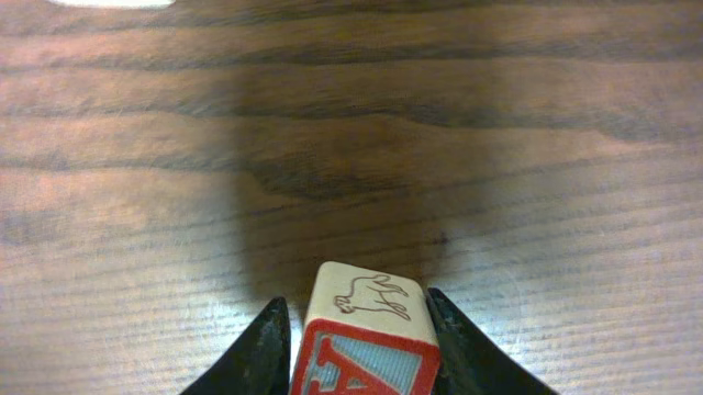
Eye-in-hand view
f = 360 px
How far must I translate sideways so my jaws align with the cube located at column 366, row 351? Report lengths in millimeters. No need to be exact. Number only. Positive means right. +4
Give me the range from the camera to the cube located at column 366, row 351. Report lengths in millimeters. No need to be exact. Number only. 75
